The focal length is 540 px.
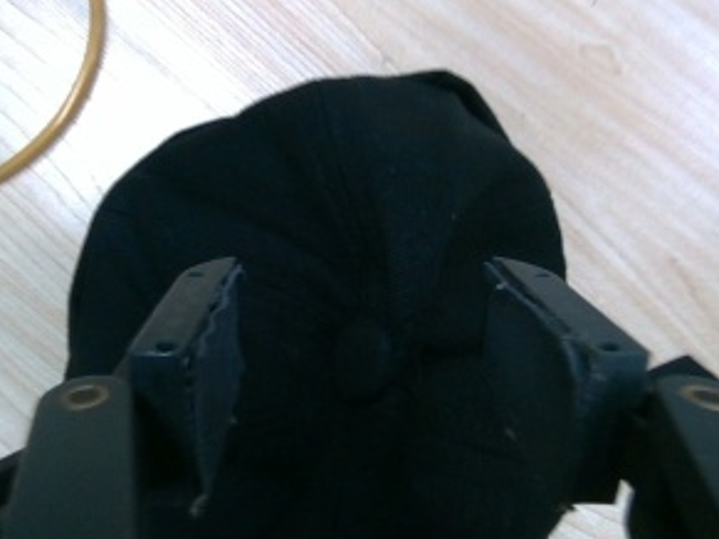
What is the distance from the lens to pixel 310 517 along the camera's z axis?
0.149 m

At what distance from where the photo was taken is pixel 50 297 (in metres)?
0.202

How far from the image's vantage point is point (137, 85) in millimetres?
218

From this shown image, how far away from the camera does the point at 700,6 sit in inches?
10.31

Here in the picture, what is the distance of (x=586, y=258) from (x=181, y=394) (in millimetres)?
207

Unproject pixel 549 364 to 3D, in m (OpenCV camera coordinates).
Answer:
(0.027, 0.014, 0.080)

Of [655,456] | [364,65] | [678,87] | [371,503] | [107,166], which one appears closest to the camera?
[655,456]

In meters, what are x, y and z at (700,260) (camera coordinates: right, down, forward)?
(0.147, -0.004, 0.244)

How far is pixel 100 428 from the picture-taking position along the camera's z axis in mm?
58

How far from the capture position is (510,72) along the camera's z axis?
243 millimetres

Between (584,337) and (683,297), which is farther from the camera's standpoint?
(683,297)

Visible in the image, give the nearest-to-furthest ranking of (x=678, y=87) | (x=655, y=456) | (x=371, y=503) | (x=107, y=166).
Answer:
(x=655, y=456), (x=371, y=503), (x=107, y=166), (x=678, y=87)

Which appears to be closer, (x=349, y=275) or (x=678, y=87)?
(x=349, y=275)

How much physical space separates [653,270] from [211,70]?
0.683 ft

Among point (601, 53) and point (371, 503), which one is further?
point (601, 53)

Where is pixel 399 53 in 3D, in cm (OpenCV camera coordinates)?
(1.7, -9.5, 23.7)

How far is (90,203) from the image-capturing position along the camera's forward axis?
0.685 feet

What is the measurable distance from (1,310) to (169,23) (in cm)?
13.7

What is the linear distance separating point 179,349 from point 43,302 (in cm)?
16.5

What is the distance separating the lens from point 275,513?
5.71 inches

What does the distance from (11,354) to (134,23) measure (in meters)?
0.146

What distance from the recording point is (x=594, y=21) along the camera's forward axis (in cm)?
25.3
